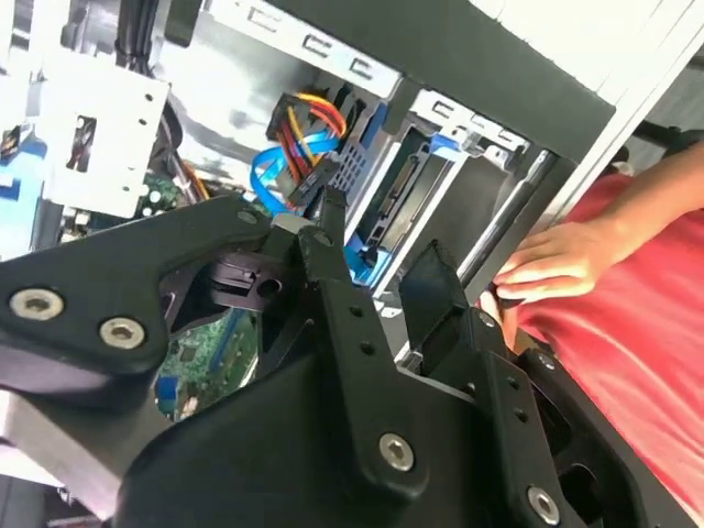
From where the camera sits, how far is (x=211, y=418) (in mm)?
63

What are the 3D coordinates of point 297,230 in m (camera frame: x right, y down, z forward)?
(-0.014, -0.009, 0.119)

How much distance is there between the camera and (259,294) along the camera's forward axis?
108 mm

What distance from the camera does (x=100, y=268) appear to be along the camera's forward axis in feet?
0.236

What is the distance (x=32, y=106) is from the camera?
15.1 centimetres

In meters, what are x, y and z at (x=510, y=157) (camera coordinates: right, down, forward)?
(0.092, -0.060, 0.250)

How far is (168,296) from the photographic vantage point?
3.40 inches

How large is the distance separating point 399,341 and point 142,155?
215 mm

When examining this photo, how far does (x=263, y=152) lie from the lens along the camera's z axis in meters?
0.239

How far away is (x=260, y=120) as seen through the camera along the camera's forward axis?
350 millimetres

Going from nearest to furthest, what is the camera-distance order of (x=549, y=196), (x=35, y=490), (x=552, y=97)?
(x=552, y=97) → (x=549, y=196) → (x=35, y=490)

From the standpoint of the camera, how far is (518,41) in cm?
19.5

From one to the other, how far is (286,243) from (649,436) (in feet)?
2.501

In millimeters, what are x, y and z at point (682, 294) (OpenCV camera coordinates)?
(478, 46, 620)

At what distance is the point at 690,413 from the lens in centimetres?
60.9

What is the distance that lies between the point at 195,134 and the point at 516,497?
1.113ft

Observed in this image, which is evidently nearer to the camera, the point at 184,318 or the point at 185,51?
the point at 184,318

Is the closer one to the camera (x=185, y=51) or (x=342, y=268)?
(x=342, y=268)

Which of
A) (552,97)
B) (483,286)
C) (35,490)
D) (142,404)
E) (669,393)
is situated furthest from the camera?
(669,393)

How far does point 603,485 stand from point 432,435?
0.041m

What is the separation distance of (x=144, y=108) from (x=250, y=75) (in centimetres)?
18.0

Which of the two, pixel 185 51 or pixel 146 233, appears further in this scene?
pixel 185 51

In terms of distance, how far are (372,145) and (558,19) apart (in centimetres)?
27.1
